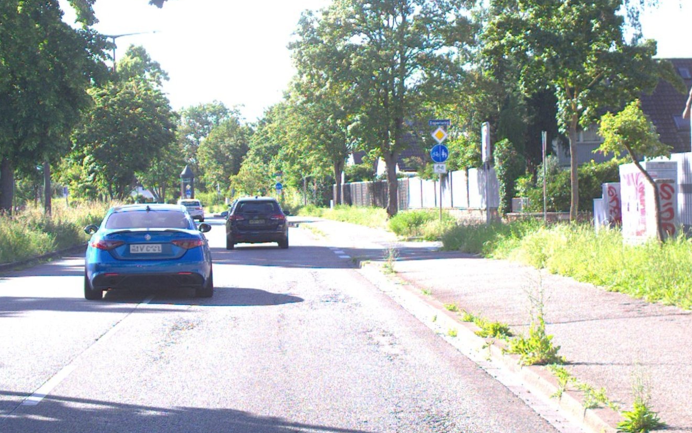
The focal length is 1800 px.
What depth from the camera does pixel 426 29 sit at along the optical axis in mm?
68766

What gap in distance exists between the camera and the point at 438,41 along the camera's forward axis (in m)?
67.7

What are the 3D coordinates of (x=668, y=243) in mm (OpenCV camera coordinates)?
(4794, 388, 26900)

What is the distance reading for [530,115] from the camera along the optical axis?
67.1 metres

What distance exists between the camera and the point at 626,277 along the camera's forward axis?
24155mm

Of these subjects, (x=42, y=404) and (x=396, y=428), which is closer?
(x=396, y=428)

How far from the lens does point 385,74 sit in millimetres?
67471

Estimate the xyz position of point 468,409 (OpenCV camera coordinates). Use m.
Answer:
(0.88, 1.38, 13.03)

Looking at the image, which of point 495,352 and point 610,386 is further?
point 495,352

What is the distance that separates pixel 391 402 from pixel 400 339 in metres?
5.91

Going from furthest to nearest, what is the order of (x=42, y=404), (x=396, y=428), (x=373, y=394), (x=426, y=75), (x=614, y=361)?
(x=426, y=75), (x=614, y=361), (x=373, y=394), (x=42, y=404), (x=396, y=428)

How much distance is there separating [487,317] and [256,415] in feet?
24.7

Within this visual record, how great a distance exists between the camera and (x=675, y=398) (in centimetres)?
1215

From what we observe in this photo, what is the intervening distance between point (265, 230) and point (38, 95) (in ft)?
23.7

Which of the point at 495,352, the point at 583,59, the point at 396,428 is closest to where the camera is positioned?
the point at 396,428

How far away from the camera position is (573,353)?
1494cm

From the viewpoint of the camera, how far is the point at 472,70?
6926 cm

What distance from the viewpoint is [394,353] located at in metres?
17.5

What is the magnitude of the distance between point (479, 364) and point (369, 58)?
2024 inches

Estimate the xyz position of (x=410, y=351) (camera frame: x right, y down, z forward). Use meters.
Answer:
(0.63, 1.31, 17.64)

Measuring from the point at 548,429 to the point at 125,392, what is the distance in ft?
11.7

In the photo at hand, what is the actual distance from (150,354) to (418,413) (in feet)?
16.6

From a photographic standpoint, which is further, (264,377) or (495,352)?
(495,352)
